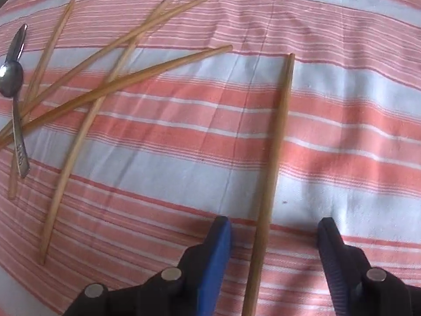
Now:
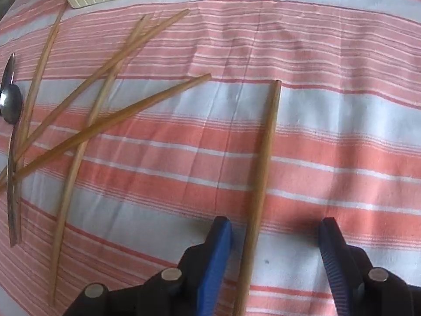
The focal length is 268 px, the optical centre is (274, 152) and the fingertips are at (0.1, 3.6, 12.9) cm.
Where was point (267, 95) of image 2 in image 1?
[282, 64]
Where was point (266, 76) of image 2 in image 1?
[280, 51]
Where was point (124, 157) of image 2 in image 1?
[143, 111]
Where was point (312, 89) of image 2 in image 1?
[321, 63]
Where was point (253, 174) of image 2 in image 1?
[272, 124]
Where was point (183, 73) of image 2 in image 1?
[204, 45]
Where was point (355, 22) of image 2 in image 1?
[355, 19]
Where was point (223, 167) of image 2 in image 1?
[242, 120]
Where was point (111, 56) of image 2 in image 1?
[131, 29]
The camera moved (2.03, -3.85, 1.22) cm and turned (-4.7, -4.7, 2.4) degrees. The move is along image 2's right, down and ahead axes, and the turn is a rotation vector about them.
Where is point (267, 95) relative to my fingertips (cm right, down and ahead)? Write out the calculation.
Match in image 1: (282, 64)
Lens distortion: small
With the camera's turn undone = (282, 64) rotated by (4.7, 4.7, -2.4) degrees = (300, 38)
Disparity in y = 38 − 95 = -57 px
Pixels from centre = 38 − 152 = -114 px
Depth = (focal length × move down − pixels from centre × move ahead) ÷ disparity = (268 × (-3.85) − (-114) × 1.22) ÷ (-57) = (-1031.8 − (-139.08)) ÷ (-57) = -892.72 ÷ (-57) = 15.7 cm
Right of the camera = (x − centre x) × depth ÷ focal length = (267 − 274) × 15.7 ÷ 268 = -0.4 cm
Down from the camera = (y − centre y) × depth ÷ focal length = (95 − 152) × 15.7 ÷ 268 = -3.3 cm
From the fingertips = (right, down, depth) − fingertips = (-0.4, -3.3, 15.7) − (0.1, 3.6, 12.9) = (-0.5, -6.9, 2.8) cm
Between the fingers? no
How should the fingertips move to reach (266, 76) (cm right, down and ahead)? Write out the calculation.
Match in image 1: (280, 51)
Lens distortion: too large to triangulate
Depth by eye ≈ 15.7 cm
Right of the camera = (x − centre x) × depth ÷ focal length = (266 − 274) × 15.7 ÷ 268 = -0.5 cm
Down from the camera = (y − centre y) × depth ÷ focal length = (76 − 152) × 15.7 ÷ 268 = -4.5 cm
From the fingertips = (right, down, depth) − fingertips = (-0.5, -4.5, 15.7) − (0.1, 3.6, 12.9) = (-0.6, -8.1, 2.8) cm
Between the fingers? no
